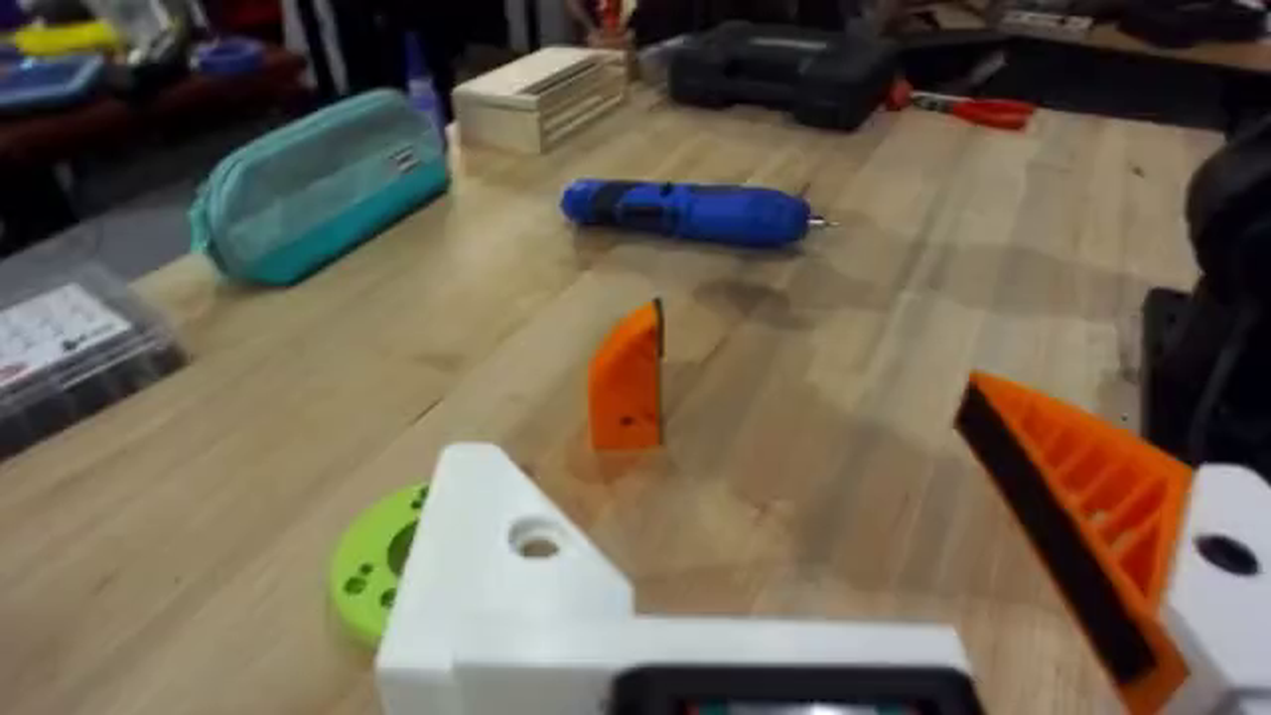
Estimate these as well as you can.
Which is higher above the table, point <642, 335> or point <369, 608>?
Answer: point <642, 335>
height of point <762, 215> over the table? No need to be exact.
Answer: ~4 cm
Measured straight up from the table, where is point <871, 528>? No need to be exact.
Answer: ~0 cm
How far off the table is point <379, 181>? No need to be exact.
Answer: ~4 cm
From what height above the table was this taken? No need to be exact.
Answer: ~30 cm
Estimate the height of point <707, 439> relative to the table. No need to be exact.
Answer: ~0 cm
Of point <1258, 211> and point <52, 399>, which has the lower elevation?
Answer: point <52, 399>
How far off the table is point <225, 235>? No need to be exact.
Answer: ~5 cm
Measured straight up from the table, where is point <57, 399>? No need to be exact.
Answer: ~2 cm
